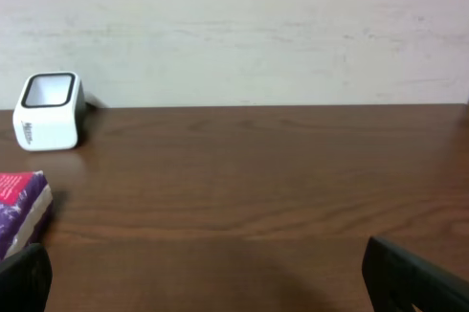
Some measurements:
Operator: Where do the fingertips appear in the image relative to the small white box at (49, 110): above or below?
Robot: below
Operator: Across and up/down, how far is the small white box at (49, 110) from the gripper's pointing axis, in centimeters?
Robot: left 22.3 centimeters, down 5.4 centimeters
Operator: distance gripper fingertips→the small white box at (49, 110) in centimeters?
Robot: 42.9 centimeters
